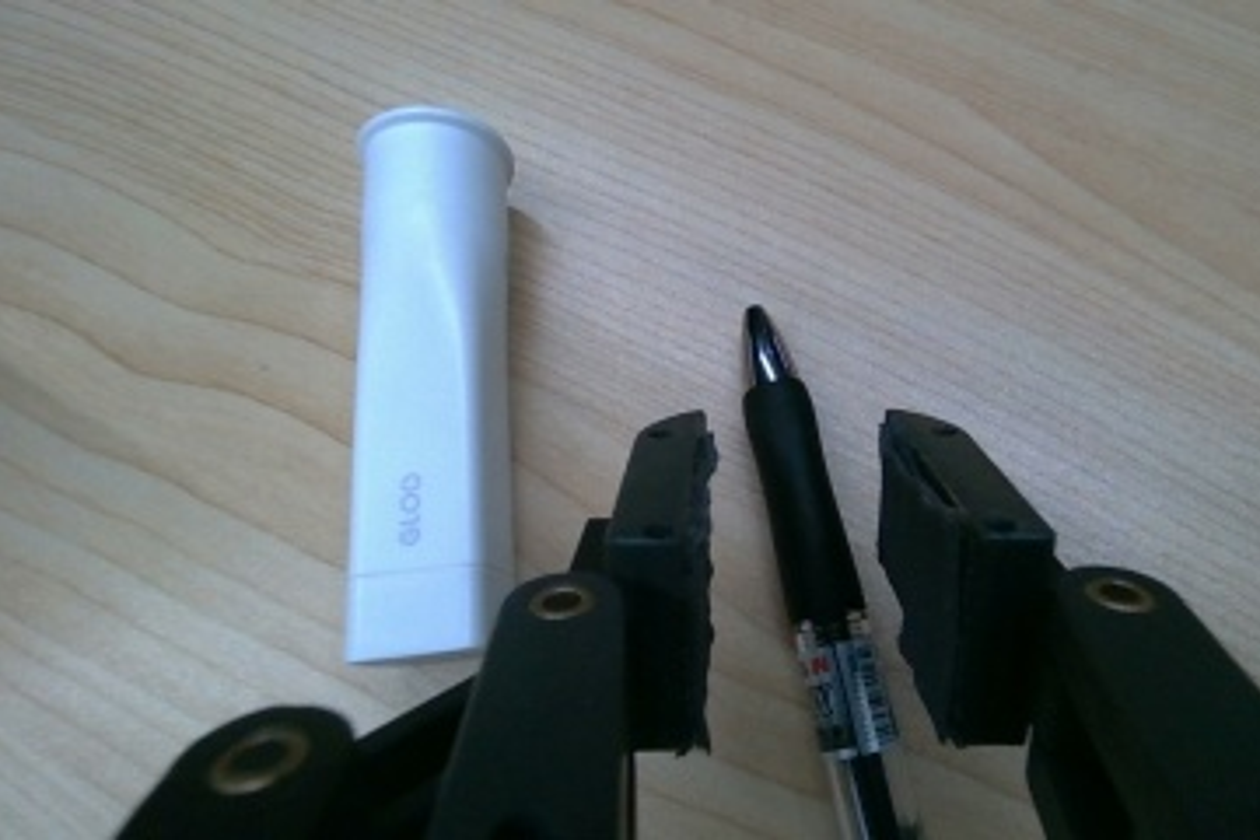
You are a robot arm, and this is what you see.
Now find how far the pen seen at (x=813, y=558) is from the white tube seen at (x=432, y=463).
A) 5.9 centimetres B) 9.6 centimetres
Answer: A
Looking at the picture, what's the actual width of the white tube seen at (x=432, y=463)?
A) 9.4 centimetres B) 4.5 centimetres C) 2.2 centimetres D) 19.5 centimetres
Answer: C
